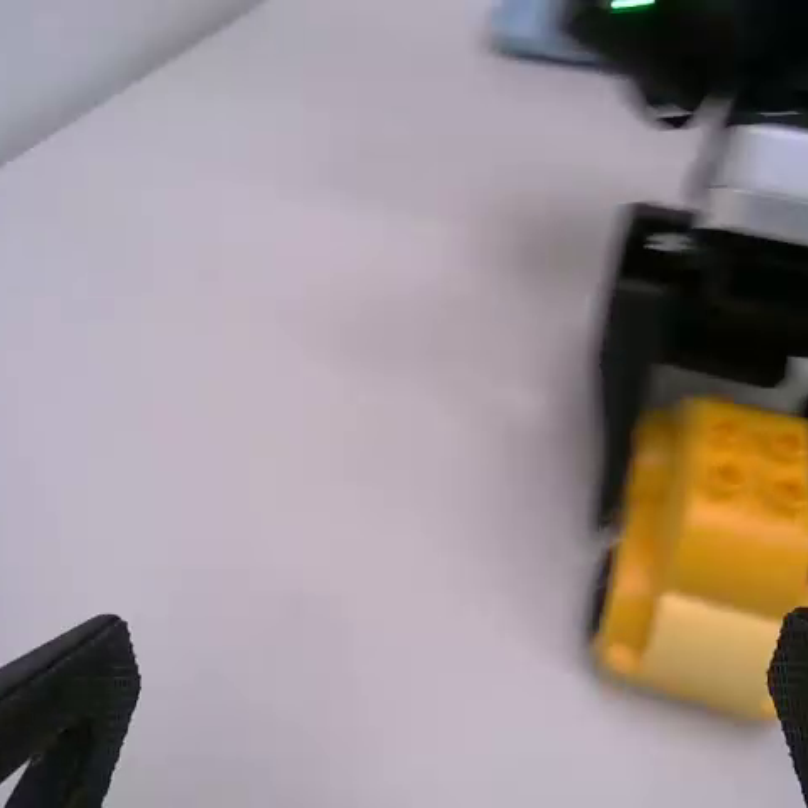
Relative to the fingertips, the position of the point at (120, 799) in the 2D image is lower.
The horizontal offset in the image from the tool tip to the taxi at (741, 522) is 0.07m to the right.
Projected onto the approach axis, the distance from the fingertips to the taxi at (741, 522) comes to 0.07m.
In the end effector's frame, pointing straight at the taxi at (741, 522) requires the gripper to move down.
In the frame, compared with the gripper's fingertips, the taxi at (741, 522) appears higher.
